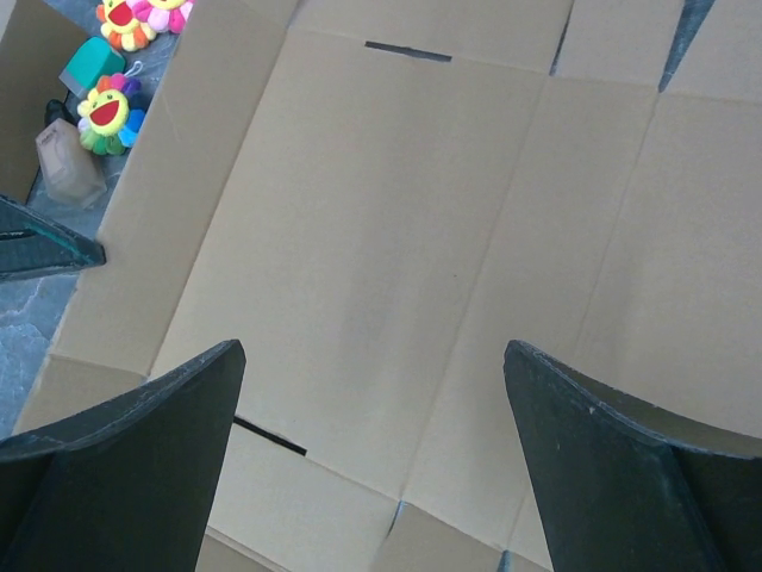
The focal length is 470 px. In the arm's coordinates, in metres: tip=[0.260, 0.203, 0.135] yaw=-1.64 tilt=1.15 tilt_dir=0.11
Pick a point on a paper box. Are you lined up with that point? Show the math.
Paper box: pixel (366, 190)
Going straight down, the gripper lands at: (454, 374)
Error right in the image ≈ -0.051 m
Error up in the image ≈ 0.118 m
Image right, in the arm's axes = (cos(yaw), sin(yaw)) = (cos(-1.64), sin(-1.64)) = (-0.069, -0.998)
Image up, in the arm's axes = (-sin(yaw), cos(yaw)) = (0.998, -0.069)
Move = error right × image right + error up × image up = -0.051 × (-0.069, -0.998) + 0.118 × (0.998, -0.069) = (0.121, 0.043) m
Goal = tip + move = (0.260, 0.203) + (0.121, 0.043) = (0.381, 0.246) m
Length of the move = √(0.121² + 0.043²) = 0.128 m
Lined up (within 0.02 m)? 0.128 ≥ 0.02, so no
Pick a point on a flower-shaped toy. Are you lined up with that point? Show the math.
Flower-shaped toy: pixel (112, 116)
Going straight down, the gripper lands at: (454, 374)
Error right in the image ≈ -0.271 m
Error up in the image ≈ 0.217 m
Image right, in the arm's axes = (cos(yaw), sin(yaw)) = (cos(-1.64), sin(-1.64)) = (-0.069, -0.998)
Image up, in the arm's axes = (-sin(yaw), cos(yaw)) = (0.998, -0.069)
Move = error right × image right + error up × image up = -0.271 × (-0.069, -0.998) + 0.217 × (0.998, -0.069) = (0.235, 0.255) m
Goal = tip + move = (0.260, 0.203) + (0.235, 0.255) = (0.495, 0.458) m
Length of the move = √(0.235² + 0.255²) = 0.347 m
Lined up (within 0.02 m)? 0.347 ≥ 0.02, so no
